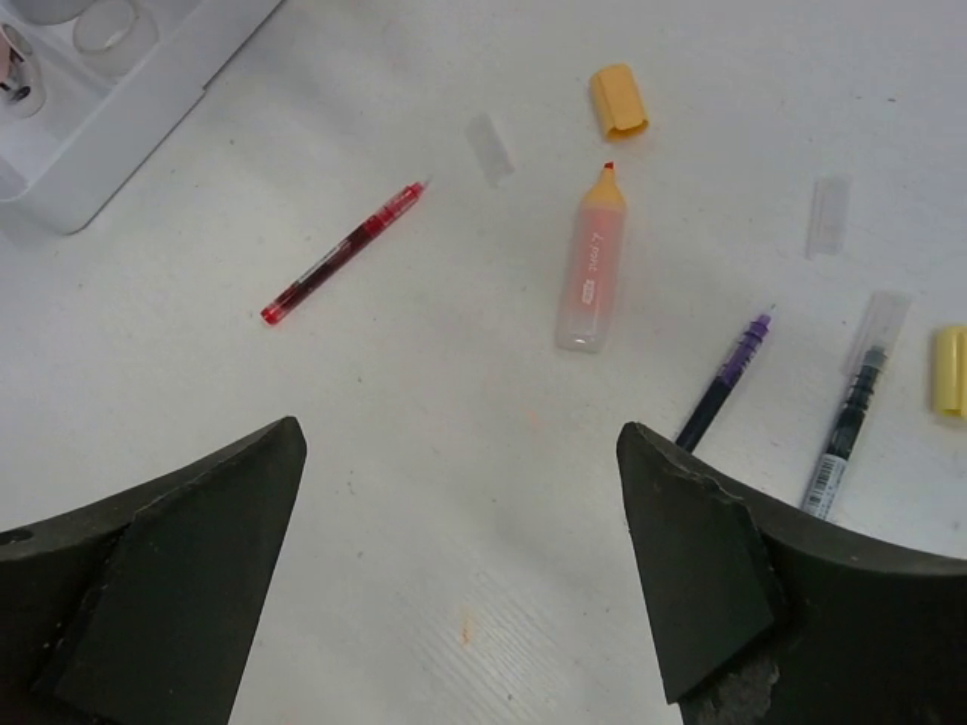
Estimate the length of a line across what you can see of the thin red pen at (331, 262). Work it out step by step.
Actual span ~ 11.8 cm
Opposite edges: (265, 320), (423, 182)
Apparent span = sqrt((423 - 265)**2 + (320 - 182)**2) = 210 px
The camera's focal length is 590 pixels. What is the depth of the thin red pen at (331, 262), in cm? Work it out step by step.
Distance from the camera = focal length * actual span / apparent span = 590 * 11.8 / 210 = 33.2 cm
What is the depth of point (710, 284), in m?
0.29
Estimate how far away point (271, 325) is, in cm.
33.4
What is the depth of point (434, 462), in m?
0.30
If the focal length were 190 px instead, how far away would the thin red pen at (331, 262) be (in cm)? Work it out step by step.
Distance from the camera = focal length * actual span / apparent span = 190 * 11.8 / 210 = 10.7 cm
